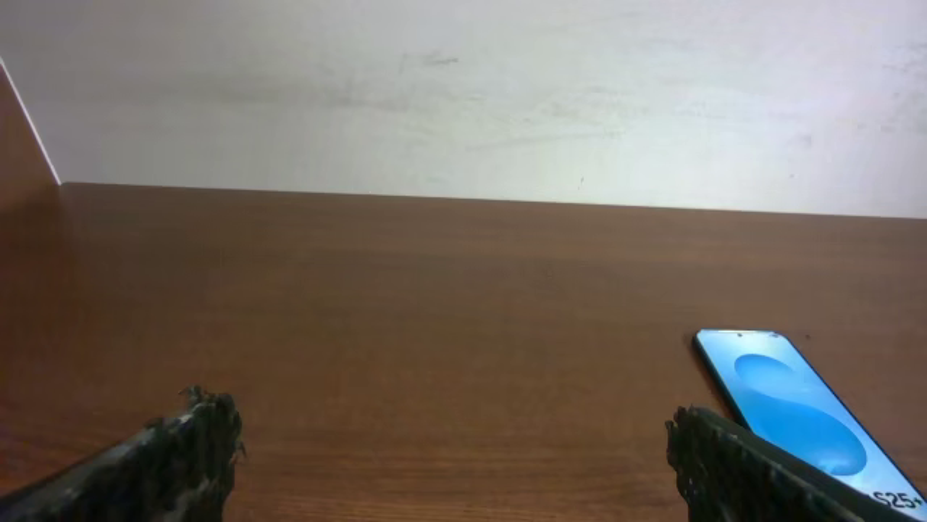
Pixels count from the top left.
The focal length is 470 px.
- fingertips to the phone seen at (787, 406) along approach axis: 172 mm
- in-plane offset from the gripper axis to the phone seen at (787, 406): right: 221 mm, down: 156 mm
